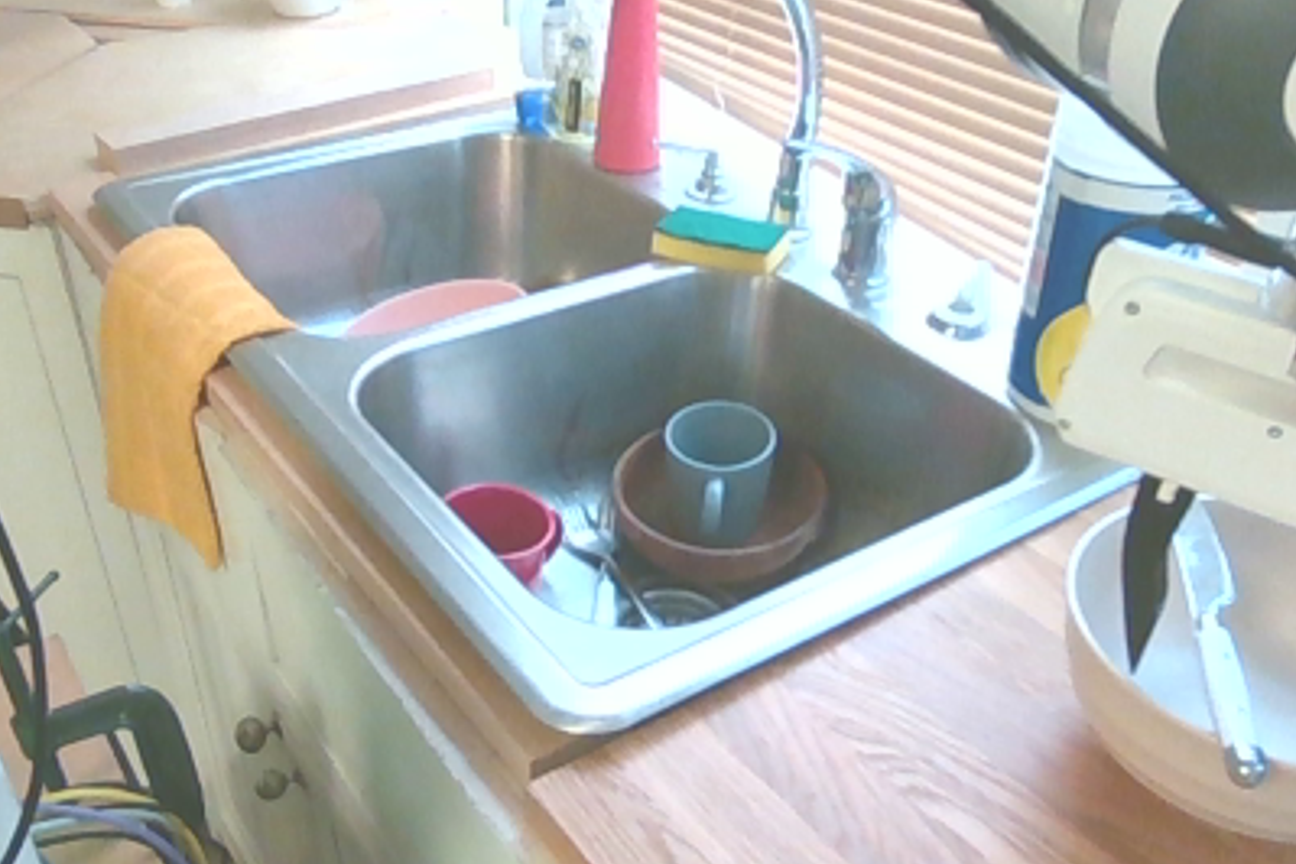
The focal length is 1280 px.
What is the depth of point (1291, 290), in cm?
41.9
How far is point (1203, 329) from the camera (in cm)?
44.8
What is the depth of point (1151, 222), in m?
0.458
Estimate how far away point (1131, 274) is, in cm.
46.3
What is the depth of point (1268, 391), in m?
0.447
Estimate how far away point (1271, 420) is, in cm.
44.9
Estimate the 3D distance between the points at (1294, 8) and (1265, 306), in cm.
14.9
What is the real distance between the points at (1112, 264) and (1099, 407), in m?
0.053
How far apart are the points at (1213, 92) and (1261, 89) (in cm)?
1.1
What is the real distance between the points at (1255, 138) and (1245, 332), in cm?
13.0
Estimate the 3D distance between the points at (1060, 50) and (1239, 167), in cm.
7.7
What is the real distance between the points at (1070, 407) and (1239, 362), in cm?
6.2
